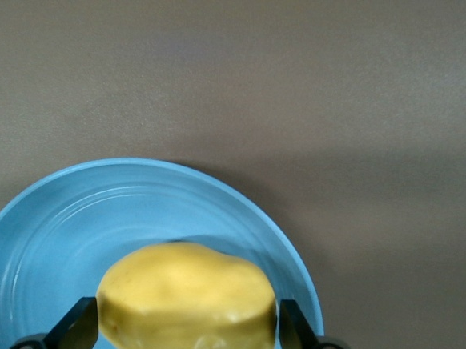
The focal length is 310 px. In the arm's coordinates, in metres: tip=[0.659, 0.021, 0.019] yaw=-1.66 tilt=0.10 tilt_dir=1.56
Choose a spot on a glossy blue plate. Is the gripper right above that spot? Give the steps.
Glossy blue plate: at (43, 255)
Going straight down, the gripper lands at: (191, 306)
Offset right in the picture ≈ -0.086 m
Offset up in the picture ≈ 0.023 m
Picture right, in the arm's axes = (cos(yaw), sin(yaw)) = (cos(-1.66), sin(-1.66)) = (-0.089, -0.996)
Picture up, in the arm's axes = (-sin(yaw), cos(yaw)) = (0.996, -0.089)
Move = offset right * picture right + offset up * picture up = -0.086 * (-0.089, -0.996) + 0.023 * (0.996, -0.089) = (0.031, 0.084) m
Target = tip + move = (0.659, 0.021) + (0.031, 0.084) = (0.690, 0.105) m
Length of the move = sqrt(0.031^2 + 0.084^2) = 0.090 m
Lined up (within 0.02 m)? 0.090 >= 0.02, so no
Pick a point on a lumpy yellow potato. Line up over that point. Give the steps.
Lumpy yellow potato: at (187, 308)
Going straight down, the gripper lands at: (191, 306)
Offset right in the picture ≈ 0.002 m
Offset up in the picture ≈ 0.011 m
Picture right, in the arm's axes = (cos(yaw), sin(yaw)) = (cos(-1.66), sin(-1.66)) = (-0.089, -0.996)
Picture up, in the arm's axes = (-sin(yaw), cos(yaw)) = (0.996, -0.089)
Move = offset right * picture right + offset up * picture up = 0.002 * (-0.089, -0.996) + 0.011 * (0.996, -0.089) = (0.011, -0.003) m
Target = tip + move = (0.659, 0.021) + (0.011, -0.003) = (0.670, 0.018) m
Length of the move = sqrt(0.011^2 + (-0.003)^2) = 0.011 m
Lined up before the move (within 0.02 m)? 0.011 < 0.02, so yes
